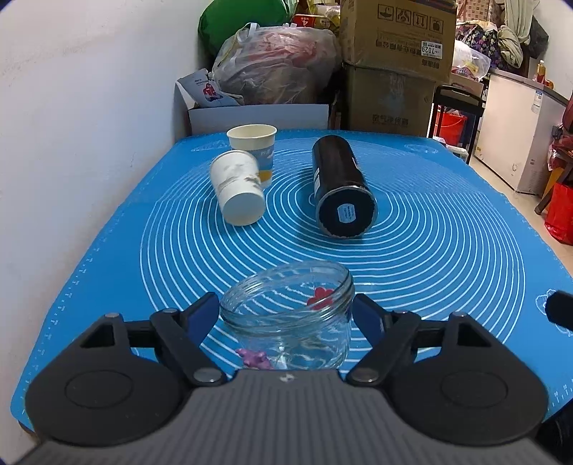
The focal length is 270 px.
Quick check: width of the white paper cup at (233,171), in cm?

In reality, the white paper cup at (233,171) is 5.1 cm wide.

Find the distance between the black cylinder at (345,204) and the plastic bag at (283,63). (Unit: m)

A string stretched from the black cylinder at (345,204) to the plastic bag at (283,63) would measure 0.513 m.

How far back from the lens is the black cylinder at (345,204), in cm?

The black cylinder at (345,204) lies at roughly 26.5 cm from the camera.

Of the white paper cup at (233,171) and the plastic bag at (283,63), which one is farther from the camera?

Given the plastic bag at (283,63) and the white paper cup at (233,171), the farther one from the lens is the plastic bag.

